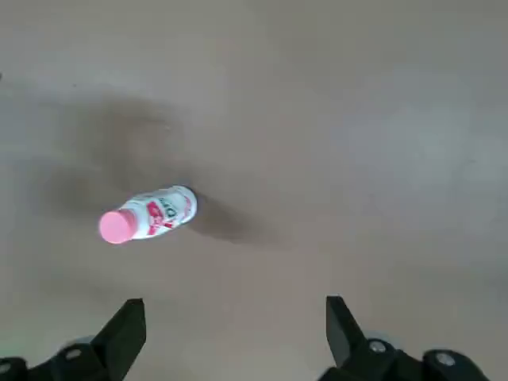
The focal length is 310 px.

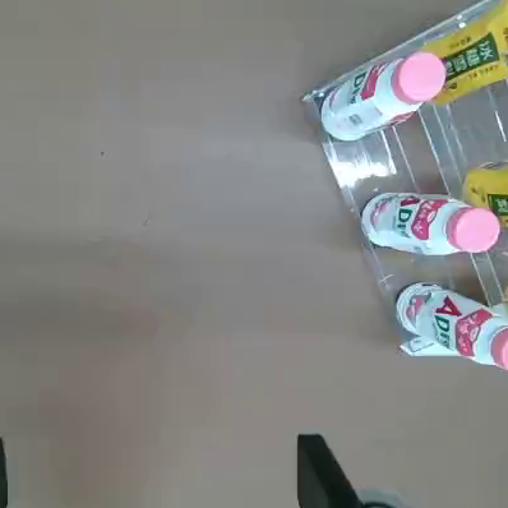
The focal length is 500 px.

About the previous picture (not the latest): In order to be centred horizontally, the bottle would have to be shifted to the right.
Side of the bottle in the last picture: right.
